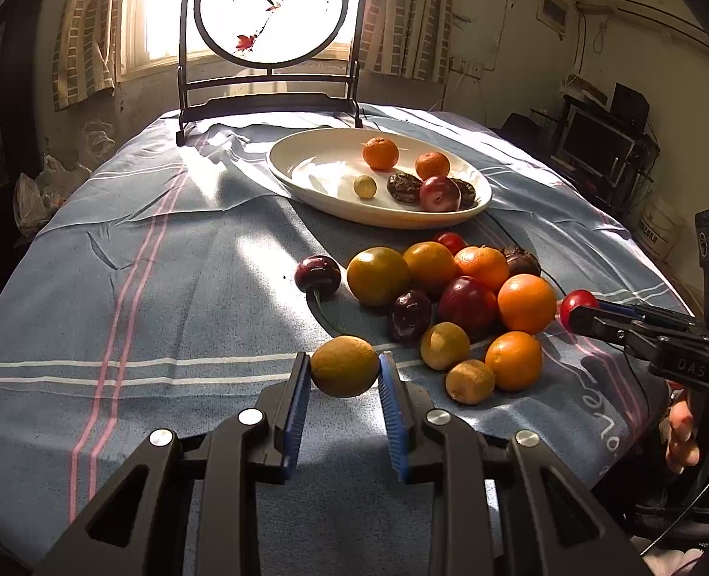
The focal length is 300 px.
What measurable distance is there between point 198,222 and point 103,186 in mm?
198

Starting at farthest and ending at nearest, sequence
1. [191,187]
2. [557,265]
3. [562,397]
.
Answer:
[191,187] → [557,265] → [562,397]

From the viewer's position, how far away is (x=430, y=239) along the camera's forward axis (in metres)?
0.26

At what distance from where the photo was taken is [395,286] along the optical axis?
17.8 cm

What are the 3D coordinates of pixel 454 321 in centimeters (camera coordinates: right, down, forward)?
(6.0, 2.0, 16.9)

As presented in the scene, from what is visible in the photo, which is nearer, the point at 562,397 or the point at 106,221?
the point at 562,397

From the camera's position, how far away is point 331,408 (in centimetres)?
13.9

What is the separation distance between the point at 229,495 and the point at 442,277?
0.564ft

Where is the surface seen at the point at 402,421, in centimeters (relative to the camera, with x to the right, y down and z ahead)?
(1.4, 3.8, 7.9)

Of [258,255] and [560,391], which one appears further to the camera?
[258,255]

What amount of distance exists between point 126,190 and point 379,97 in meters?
1.13

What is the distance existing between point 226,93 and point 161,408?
1.29 m

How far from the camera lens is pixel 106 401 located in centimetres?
11.3

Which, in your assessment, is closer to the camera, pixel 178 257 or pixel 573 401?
pixel 573 401

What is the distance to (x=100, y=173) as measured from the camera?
0.28 m

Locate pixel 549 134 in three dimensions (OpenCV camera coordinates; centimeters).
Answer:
(111.0, -86.1, 124.6)

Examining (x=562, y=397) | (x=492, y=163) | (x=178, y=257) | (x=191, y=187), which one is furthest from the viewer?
(x=492, y=163)

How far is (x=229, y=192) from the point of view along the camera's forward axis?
0.890 ft

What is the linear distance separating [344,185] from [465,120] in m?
0.71

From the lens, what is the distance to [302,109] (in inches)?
20.47

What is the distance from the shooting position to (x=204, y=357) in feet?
0.49

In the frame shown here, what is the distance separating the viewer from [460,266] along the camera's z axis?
19.5 cm

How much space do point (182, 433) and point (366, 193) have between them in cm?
25.6
